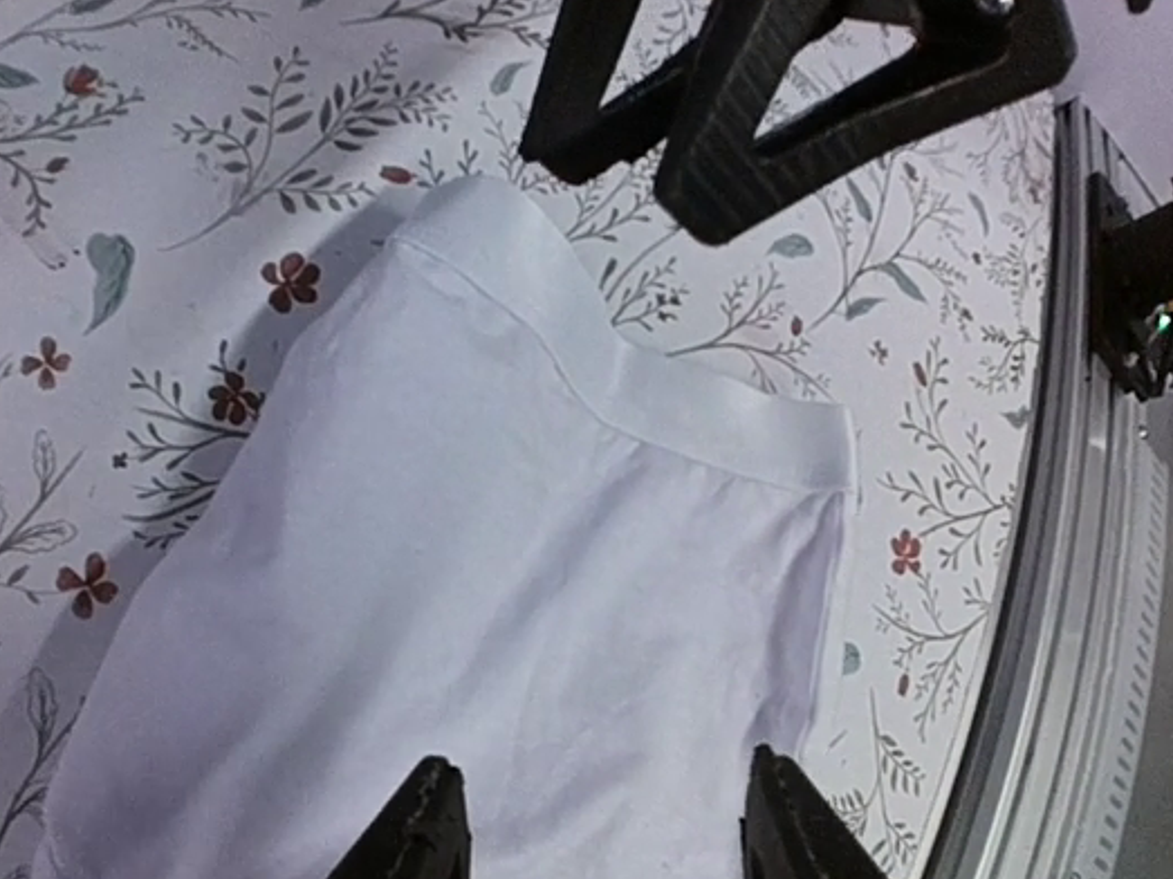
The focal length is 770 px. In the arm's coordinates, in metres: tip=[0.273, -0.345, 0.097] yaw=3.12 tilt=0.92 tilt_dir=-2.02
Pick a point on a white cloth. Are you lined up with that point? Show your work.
White cloth: pixel (525, 548)
Spot straight below the gripper: (445, 743)
Gap right in the image ≈ 0.022 m
Gap up in the image ≈ 0.048 m
Image right, in the arm's axes = (cos(yaw), sin(yaw)) = (cos(3.12), sin(3.12)) = (-1.000, 0.022)
Image up, in the arm's axes = (-sin(yaw), cos(yaw)) = (-0.022, -1.000)
Move = gap right * image right + gap up * image up = 0.022 * (-1.000, 0.022) + 0.048 * (-0.022, -1.000) = (-0.023, -0.048) m
Target = tip + move = (0.273, -0.345) + (-0.023, -0.048) = (0.250, -0.393) m
Length of the move = sqrt((-0.023)^2 + (-0.048)^2) = 0.053 m
Lined up (within 0.02 m)? 0.053 >= 0.02, so no
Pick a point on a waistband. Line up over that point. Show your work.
Waistband: pixel (481, 225)
Spot straight below the gripper: (445, 743)
Gap right in the image ≈ -0.003 m
Gap up in the image ≈ 0.123 m
Image right, in the arm's axes = (cos(yaw), sin(yaw)) = (cos(3.12), sin(3.12)) = (-1.000, 0.022)
Image up, in the arm's axes = (-sin(yaw), cos(yaw)) = (-0.022, -1.000)
Move = gap right * image right + gap up * image up = -0.003 * (-1.000, 0.022) + 0.123 * (-0.022, -1.000) = (0.000, -0.123) m
Target = tip + move = (0.273, -0.345) + (0.000, -0.123) = (0.273, -0.468) m
Length of the move = sqrt(0.000^2 + (-0.123)^2) = 0.123 m
Lined up before moving (within 0.02 m)? 0.123 >= 0.02, so no
